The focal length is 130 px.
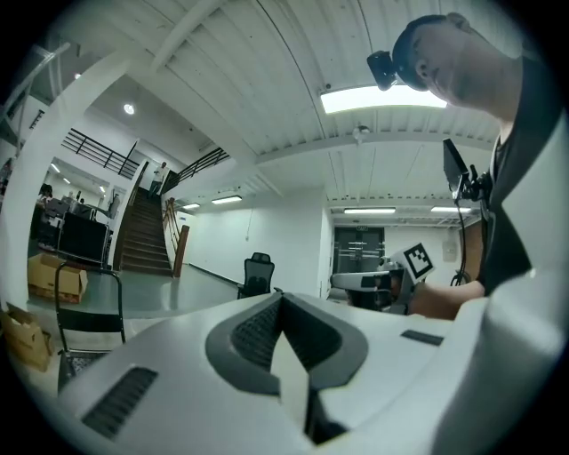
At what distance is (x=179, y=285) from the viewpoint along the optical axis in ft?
7.100

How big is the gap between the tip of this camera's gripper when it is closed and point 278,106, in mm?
1943

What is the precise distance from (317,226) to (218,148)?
3.588 meters

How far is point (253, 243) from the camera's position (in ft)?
11.077

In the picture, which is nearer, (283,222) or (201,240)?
(283,222)

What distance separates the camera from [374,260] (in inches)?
164.39

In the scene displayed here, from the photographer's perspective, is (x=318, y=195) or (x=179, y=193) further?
(x=179, y=193)

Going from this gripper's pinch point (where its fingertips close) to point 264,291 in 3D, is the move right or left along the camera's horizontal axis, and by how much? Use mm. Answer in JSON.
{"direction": "left", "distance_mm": 302}

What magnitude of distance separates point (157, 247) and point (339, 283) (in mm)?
4363

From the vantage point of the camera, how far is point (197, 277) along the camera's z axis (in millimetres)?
3142

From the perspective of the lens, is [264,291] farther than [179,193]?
No

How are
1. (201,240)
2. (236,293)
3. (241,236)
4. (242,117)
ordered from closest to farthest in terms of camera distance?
(242,117) → (236,293) → (241,236) → (201,240)

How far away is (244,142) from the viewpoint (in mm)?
1936

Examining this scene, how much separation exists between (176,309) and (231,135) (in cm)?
255.6

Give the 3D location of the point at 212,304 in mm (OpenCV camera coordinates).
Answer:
(-1121, 1225, 1824)

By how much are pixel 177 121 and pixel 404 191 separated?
8.301 m

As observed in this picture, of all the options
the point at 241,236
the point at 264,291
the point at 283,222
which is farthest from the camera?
the point at 241,236

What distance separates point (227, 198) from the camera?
3368 mm

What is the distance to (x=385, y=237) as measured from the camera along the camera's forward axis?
4150 millimetres

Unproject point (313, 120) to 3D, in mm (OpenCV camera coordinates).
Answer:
(397, -1386, 1441)

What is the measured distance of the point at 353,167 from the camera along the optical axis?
2.148m

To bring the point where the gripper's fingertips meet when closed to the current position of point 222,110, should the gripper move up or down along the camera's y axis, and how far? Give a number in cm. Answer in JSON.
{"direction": "up", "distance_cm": 162.1}

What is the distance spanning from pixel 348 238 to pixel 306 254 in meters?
2.929

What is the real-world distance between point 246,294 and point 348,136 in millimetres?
2712

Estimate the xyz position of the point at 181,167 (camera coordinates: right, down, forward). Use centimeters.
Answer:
(-561.7, -335.9, 609.6)

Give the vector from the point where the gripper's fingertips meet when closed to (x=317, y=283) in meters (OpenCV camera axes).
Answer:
(0.693, 1.055, 2.407)

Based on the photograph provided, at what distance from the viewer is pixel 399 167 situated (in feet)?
5.978
